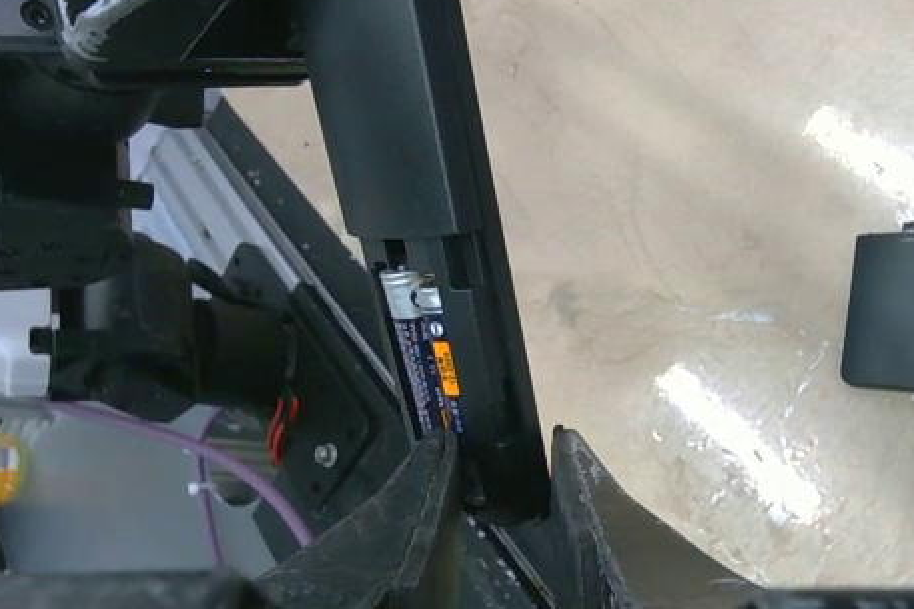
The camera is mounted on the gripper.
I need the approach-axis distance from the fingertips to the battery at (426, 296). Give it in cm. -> 1.2
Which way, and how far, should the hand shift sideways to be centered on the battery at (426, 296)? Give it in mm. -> left by 14
